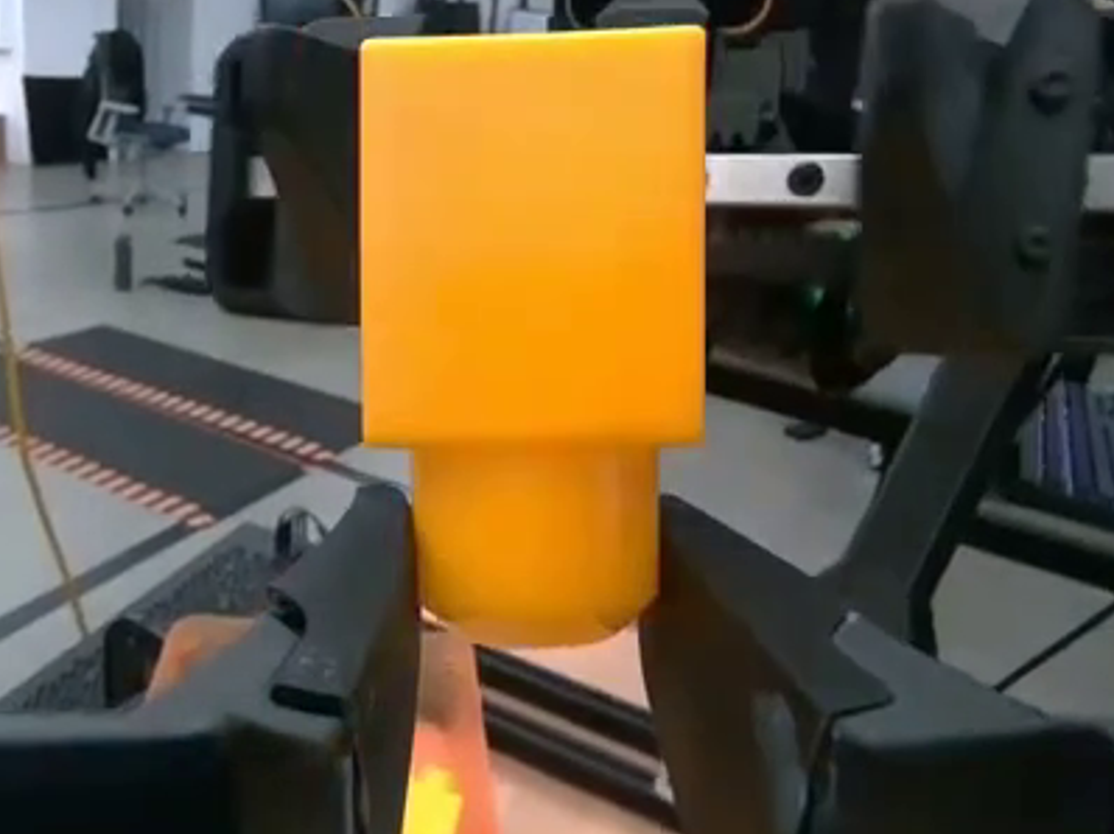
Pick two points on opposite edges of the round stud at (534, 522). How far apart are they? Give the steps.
Physical span: about 1.9 cm
Edges: (534, 443), (534, 645)
Span in the image = 645 - 443 = 202 px
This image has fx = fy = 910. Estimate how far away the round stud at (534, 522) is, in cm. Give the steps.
Depth = focal length * physical span / span in the image = 910 * 1.9 / 202 = 8.6 cm
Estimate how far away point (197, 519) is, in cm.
245.4
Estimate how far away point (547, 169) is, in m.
0.08
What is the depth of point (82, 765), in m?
0.04
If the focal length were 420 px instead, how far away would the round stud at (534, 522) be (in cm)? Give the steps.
Depth = focal length * physical span / span in the image = 420 * 1.9 / 202 = 4.0 cm
